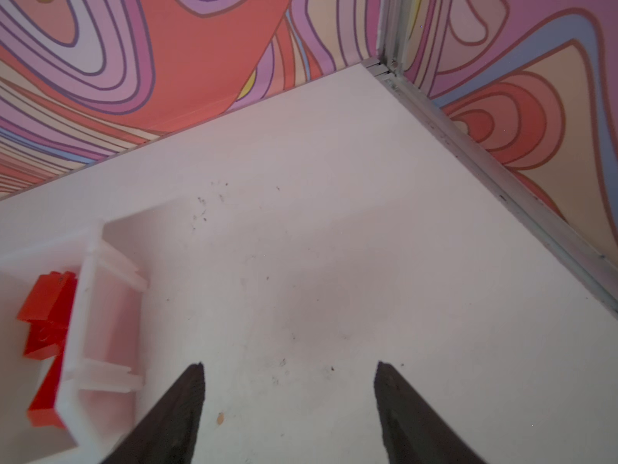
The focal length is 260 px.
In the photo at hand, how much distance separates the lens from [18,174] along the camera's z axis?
39.1 centimetres

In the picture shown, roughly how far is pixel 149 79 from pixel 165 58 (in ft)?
0.127

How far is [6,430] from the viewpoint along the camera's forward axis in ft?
0.641

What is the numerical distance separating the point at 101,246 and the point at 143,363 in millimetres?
109

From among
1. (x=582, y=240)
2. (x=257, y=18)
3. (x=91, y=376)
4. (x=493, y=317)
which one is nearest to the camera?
(x=91, y=376)

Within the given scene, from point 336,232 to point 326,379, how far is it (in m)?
0.133

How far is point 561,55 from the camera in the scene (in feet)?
0.874

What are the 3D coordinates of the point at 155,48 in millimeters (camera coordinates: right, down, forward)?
(-219, -245, 350)

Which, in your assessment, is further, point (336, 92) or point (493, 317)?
point (336, 92)

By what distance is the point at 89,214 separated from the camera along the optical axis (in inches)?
13.24

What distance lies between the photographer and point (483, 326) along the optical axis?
22.6 cm

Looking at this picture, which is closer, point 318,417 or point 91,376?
point 91,376

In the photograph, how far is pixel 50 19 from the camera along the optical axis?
0.952 ft

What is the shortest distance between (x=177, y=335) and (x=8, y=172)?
17.09 inches

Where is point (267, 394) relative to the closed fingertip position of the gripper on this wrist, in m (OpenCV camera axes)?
(-0.026, 0.076, 0.119)

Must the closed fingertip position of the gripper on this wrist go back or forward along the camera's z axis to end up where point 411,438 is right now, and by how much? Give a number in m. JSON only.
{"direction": "back", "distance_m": 0.021}

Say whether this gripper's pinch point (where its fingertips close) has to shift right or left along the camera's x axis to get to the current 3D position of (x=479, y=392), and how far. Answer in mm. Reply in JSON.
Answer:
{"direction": "right", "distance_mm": 133}

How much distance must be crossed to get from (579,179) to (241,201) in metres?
0.360

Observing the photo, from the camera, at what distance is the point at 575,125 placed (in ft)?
0.906

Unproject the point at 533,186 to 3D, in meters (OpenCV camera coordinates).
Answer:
(0.265, -0.051, 0.335)

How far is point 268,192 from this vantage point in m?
0.322

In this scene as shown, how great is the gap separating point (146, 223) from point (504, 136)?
46.4 cm

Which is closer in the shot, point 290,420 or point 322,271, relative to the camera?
point 290,420

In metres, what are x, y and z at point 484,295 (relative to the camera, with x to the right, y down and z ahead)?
(0.149, 0.051, 0.238)

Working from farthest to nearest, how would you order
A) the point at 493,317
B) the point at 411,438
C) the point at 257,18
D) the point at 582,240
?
the point at 257,18
the point at 582,240
the point at 493,317
the point at 411,438

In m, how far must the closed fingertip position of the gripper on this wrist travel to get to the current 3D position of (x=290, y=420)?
0.140

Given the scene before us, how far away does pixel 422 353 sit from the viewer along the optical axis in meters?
0.220
